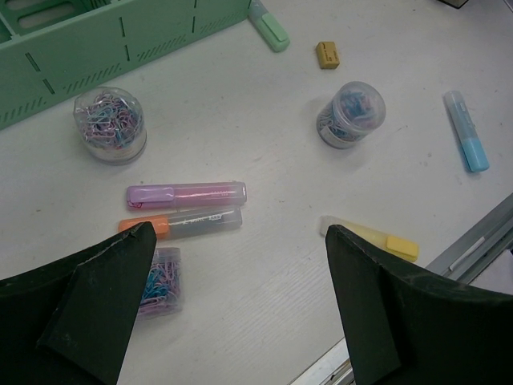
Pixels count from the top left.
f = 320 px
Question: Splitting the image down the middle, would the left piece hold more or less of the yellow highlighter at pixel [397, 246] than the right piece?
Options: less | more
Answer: less

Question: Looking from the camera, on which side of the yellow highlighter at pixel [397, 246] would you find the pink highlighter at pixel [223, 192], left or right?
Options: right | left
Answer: left

